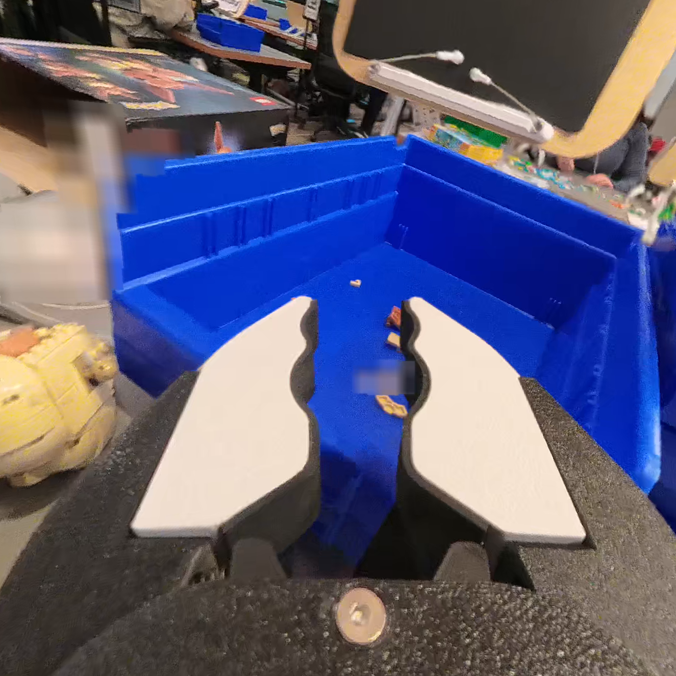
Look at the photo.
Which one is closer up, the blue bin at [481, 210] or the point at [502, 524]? point at [502, 524]
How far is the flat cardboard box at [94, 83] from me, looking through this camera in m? 0.436
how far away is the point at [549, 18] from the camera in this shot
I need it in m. 0.382
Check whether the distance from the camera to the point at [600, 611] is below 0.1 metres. yes
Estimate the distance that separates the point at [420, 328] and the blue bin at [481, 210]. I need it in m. 0.289
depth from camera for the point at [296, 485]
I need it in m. 0.071
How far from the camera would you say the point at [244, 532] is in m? 0.066
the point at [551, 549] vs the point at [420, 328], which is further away point at [420, 328]
